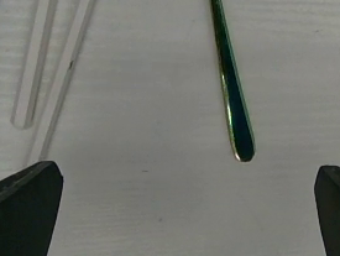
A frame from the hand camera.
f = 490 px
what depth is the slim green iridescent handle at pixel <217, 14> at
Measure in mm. 207 mm
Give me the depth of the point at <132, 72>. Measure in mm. 210 mm
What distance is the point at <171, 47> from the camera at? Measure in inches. 8.2 in
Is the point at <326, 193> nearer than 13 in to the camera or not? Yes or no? yes
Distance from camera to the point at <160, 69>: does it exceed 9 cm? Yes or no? yes
